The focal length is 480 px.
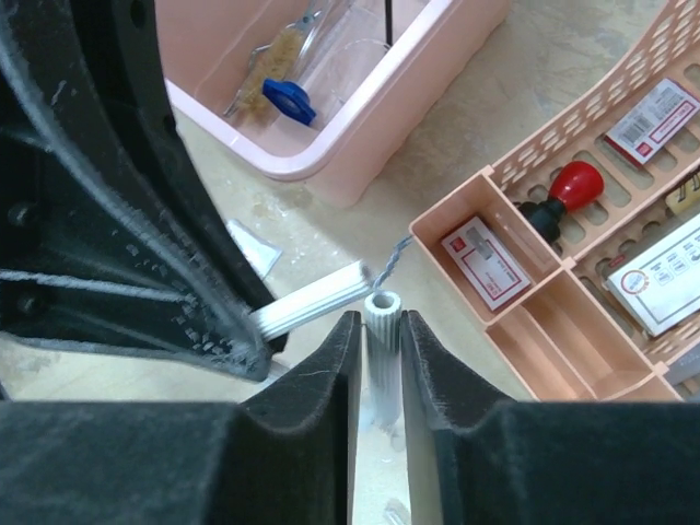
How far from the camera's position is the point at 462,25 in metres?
0.329

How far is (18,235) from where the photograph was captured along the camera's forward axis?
13.6cm

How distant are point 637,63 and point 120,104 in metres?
0.327

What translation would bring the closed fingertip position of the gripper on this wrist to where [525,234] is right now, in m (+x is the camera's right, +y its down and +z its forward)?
(0.110, -0.037, 0.168)

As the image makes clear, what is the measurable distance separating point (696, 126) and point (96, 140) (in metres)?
0.419

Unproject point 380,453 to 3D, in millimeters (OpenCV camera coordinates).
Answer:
(24, 151, 372)

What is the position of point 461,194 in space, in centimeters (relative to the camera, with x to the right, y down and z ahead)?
(7.6, -4.7, 32.1)

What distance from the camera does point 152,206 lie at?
13.6 cm

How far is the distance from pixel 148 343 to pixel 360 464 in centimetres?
26.8

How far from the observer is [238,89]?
458mm

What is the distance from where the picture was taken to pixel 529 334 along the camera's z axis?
1.145 ft

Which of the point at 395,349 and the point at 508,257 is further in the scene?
the point at 508,257

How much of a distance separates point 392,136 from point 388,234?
8.4 cm

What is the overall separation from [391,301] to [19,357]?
1.550ft

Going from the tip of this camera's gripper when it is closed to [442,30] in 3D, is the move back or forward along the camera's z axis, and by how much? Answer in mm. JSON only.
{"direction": "forward", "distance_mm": 157}

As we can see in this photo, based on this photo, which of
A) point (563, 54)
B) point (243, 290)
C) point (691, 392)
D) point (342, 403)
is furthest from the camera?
point (563, 54)

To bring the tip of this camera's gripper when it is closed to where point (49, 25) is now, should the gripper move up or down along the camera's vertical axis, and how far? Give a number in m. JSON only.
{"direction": "up", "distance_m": 0.071}

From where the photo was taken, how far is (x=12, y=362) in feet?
1.548

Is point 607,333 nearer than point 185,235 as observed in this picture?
No

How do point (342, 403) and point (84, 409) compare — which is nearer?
point (84, 409)

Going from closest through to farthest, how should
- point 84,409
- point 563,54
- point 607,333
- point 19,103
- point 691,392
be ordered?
point 84,409 → point 19,103 → point 607,333 → point 691,392 → point 563,54

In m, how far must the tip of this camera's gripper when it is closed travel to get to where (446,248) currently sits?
0.239

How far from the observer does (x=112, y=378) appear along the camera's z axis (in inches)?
17.43

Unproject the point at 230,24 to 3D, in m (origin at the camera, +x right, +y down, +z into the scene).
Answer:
(-0.104, -0.207, 0.423)

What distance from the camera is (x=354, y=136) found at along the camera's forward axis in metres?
0.301

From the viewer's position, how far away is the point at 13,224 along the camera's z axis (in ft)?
0.438

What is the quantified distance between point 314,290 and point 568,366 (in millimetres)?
224
